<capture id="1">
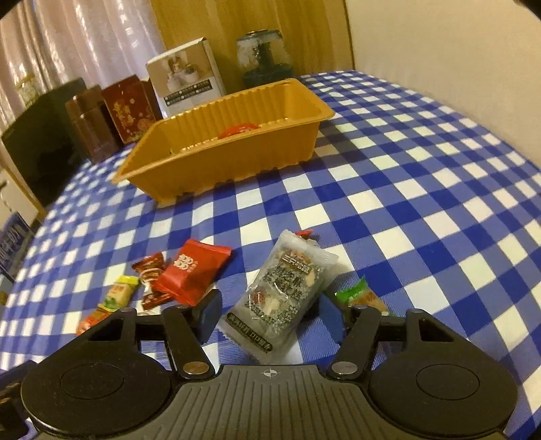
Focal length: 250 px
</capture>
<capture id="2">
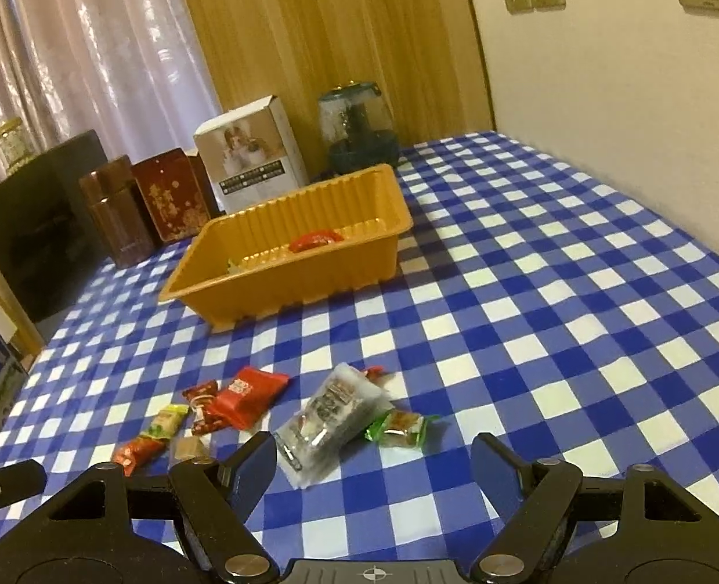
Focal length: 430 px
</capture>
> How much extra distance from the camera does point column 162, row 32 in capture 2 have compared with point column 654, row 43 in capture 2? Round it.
about 95 centimetres
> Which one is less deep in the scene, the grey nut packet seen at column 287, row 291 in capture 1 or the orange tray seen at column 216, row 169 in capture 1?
the grey nut packet
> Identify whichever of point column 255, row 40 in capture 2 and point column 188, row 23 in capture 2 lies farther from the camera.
point column 188, row 23 in capture 2
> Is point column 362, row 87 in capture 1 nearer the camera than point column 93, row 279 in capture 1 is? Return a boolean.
false
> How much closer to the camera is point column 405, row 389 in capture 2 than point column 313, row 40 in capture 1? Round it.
23 centimetres
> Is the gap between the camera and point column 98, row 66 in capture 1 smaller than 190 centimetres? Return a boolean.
true
